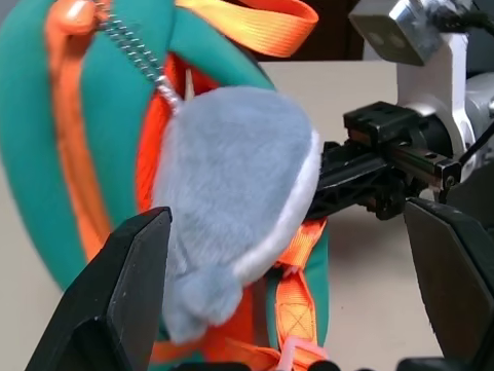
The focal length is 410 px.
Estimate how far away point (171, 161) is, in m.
0.171
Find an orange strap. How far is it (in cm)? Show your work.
Position in the image: (272, 25)
Edge pixels: (190, 9), (310, 32)
Span in the image = √((310 - 190)² + (32 - 9)²) = 122 px
Real span ≈ 6.2 cm
Depth = focal length · real span / span in the image = 410 · 6.2 / 122 = 20.8 cm
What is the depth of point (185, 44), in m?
0.183
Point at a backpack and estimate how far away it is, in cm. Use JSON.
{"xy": [80, 117], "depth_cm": 17.3}
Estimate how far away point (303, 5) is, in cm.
20.9
